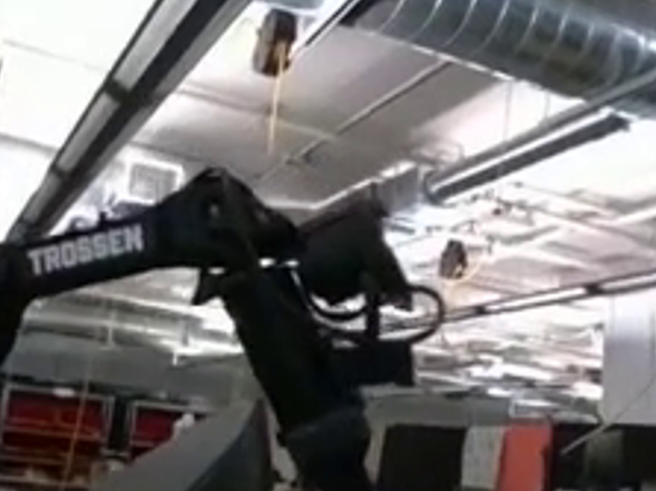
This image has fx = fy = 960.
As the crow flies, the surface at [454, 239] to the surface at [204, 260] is 4.55 meters.
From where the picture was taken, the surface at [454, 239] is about 5.20 meters away.
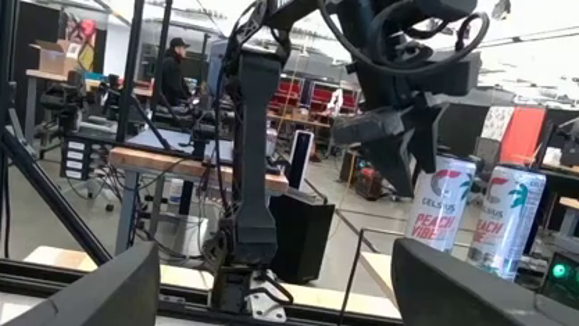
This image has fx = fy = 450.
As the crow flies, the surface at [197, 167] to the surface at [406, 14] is 1.49 meters.
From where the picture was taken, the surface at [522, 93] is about 4.80 meters away.
